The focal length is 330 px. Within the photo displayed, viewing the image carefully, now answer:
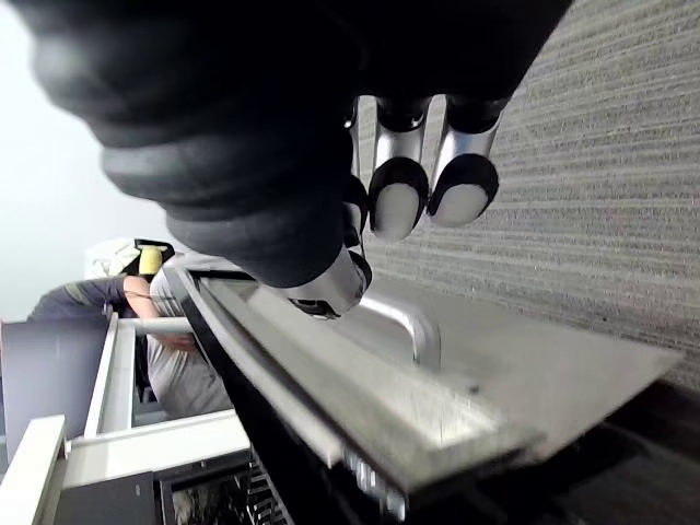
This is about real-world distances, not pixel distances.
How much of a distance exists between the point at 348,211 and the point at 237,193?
46mm

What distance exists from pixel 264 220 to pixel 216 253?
1.6 cm

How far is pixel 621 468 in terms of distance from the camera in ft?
0.41

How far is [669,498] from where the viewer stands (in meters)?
0.12

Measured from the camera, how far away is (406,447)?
3.64 inches

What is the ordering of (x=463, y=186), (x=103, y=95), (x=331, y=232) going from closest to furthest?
(x=103, y=95) → (x=331, y=232) → (x=463, y=186)

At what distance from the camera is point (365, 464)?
0.284 feet

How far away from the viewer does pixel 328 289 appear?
9.0cm

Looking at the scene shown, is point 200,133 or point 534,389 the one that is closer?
point 200,133

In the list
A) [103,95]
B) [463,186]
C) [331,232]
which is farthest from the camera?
[463,186]

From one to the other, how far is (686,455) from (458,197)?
0.15 m

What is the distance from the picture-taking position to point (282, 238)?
0.209 ft

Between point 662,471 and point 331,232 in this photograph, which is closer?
point 331,232

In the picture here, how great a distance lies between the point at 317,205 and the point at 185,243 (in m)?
0.03

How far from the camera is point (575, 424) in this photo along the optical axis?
4.62 inches

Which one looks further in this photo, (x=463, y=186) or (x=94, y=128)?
(x=463, y=186)

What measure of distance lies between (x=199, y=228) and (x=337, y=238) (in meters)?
0.03

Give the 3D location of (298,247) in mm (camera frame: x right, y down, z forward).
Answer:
(-9, -6, 68)

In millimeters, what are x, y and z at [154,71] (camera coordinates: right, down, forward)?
(-22, -24, 39)

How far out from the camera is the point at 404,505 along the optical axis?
80 mm

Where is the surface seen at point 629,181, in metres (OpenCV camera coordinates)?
(0.161, -0.052, 0.185)

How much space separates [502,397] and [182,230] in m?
0.13

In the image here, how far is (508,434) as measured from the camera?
0.325 ft
